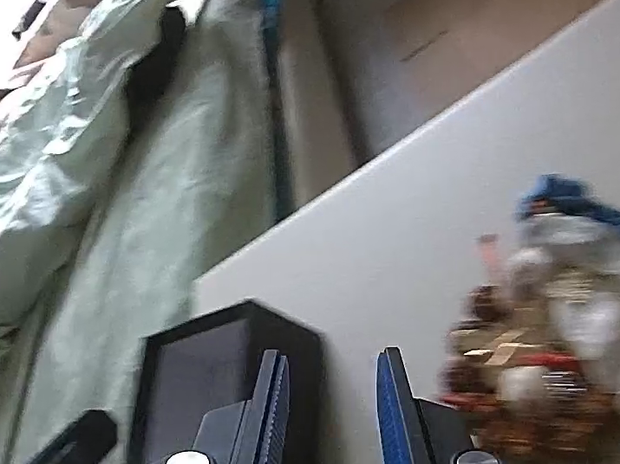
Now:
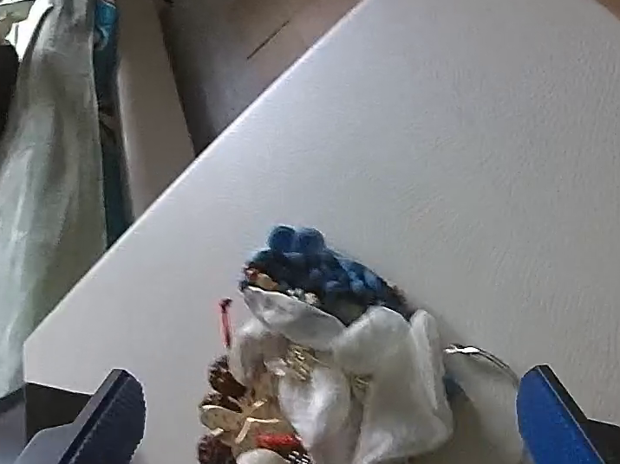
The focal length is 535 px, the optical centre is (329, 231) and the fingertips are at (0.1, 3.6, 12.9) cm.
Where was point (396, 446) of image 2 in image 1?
out of view
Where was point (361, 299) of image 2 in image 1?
out of view
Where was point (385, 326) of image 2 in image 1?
out of view
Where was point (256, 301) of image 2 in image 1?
[549, 225]
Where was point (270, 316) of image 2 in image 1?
[564, 238]
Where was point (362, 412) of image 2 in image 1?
out of view
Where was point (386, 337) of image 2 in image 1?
out of view
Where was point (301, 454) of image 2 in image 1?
[565, 372]
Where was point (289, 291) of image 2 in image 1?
[583, 218]
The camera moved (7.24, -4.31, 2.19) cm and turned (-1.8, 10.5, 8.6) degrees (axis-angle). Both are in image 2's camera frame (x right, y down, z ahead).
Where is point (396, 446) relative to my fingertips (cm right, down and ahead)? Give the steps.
Same point in image 1: out of view, so can't triangulate
Depth ~ 15.4 cm
Right of the camera ~ 2.1 cm
Down from the camera ~ 6.6 cm
From the fingertips = (right, down, depth) - fingertips = (2.1, 6.6, 15.4) - (0.1, 3.6, 12.9) = (2.0, 3.0, 2.5) cm
Would closing now pinch that exact spot? no
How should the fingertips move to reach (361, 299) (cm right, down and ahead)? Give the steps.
Same point in image 1: out of view, so can't triangulate
Depth ~ 19.4 cm
Right of the camera = (x - centre x) * depth / focal length = (361 - 329) * 19.4 / 535 = 1.2 cm
Down from the camera = (y - centre y) * depth / focal length = (299 - 231) * 19.4 / 535 = 2.5 cm
From the fingertips = (right, down, depth) - fingertips = (1.2, 2.5, 19.4) - (0.1, 3.6, 12.9) = (1.1, -1.1, 6.5) cm
Would closing now pinch that exact spot? no
